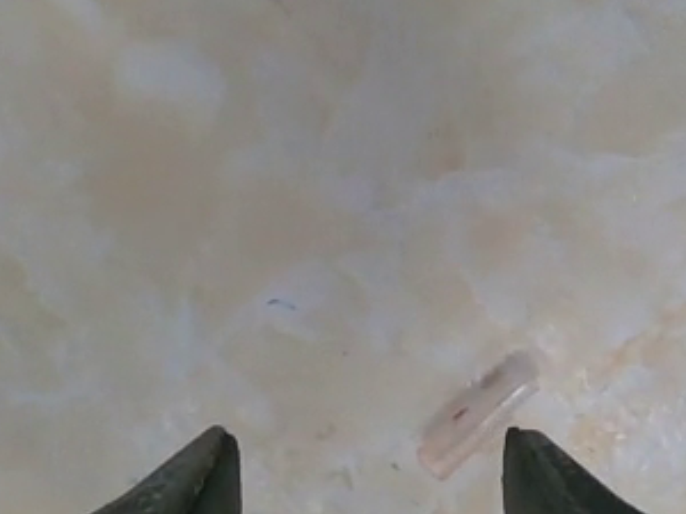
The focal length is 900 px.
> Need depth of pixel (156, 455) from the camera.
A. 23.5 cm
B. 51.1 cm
A.
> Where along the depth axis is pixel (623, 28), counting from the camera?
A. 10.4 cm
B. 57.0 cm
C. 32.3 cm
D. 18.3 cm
D.
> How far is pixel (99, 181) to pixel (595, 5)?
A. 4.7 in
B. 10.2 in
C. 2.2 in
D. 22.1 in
A.
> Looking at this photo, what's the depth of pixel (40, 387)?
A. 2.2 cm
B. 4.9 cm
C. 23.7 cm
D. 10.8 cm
C.
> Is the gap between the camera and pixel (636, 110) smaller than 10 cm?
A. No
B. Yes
A.
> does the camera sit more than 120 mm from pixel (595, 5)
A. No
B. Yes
B.
